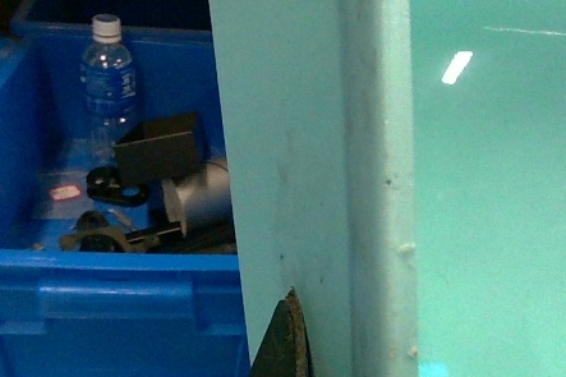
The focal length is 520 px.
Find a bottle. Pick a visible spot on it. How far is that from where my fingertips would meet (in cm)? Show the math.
Where the fingertips would meet: at (311, 316), depth ≈ 10.0 cm
Bottle: at (106, 68), depth ≈ 59.9 cm
Ahead = object depth − fingertip depth = 59.9 − 10.0 = 49.9 cm
Right of the fingertips ≈ -19.3 cm
Down from the fingertips ≈ -17.4 cm
Straight-line distance = √(ahead² + right² + down²) = √(49.9² + (-19.3)² + (-17.4)²) = 56.3 cm
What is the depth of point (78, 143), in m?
0.707
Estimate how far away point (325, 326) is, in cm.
7.9
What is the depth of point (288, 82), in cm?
8.6
